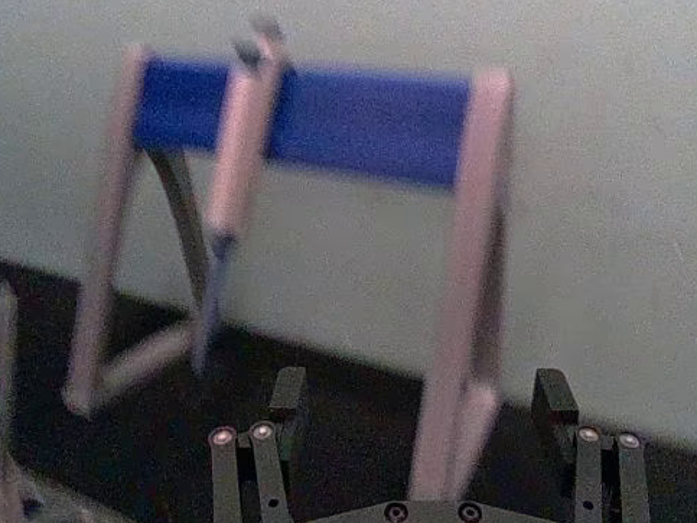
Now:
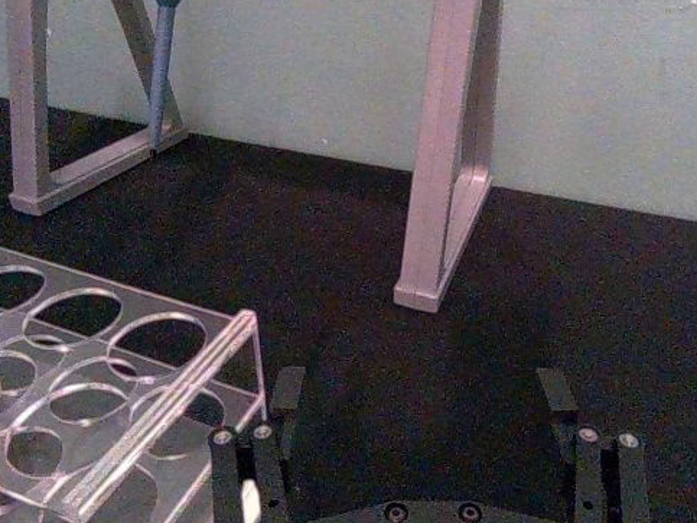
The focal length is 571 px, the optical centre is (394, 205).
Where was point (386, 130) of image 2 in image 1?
[405, 341]
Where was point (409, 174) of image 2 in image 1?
[422, 383]
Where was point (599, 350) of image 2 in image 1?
out of view
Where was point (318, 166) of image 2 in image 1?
[340, 372]
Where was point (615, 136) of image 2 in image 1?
[617, 366]
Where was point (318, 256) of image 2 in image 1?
[331, 478]
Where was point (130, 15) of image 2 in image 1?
[189, 232]
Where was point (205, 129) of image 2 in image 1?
[242, 324]
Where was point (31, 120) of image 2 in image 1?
[94, 328]
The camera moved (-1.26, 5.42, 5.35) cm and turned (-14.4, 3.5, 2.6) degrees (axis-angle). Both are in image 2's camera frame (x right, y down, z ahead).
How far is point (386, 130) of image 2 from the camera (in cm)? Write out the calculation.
Same point in image 1: (405, 341)
Lens distortion: small
With the camera's turn undone = (405, 341) rotated by (14.4, -3.5, -2.6) degrees = (373, 195)
Parallax in y = 195 - 130 = 65 px
Pixels from centre = 195 - 205 = -10 px
Depth = (focal length * move down - pixels from centre * move ahead) / parallax = (571 * 5.42 - (-10) * 5.35) / 65 = (3094.82 - (-53.5)) / 65 = 3148.32 / 65 = 48.4 cm
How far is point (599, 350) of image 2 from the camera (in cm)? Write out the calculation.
Same point in image 1: out of view, so can't triangulate
Depth by eye ≈ 29.6 cm
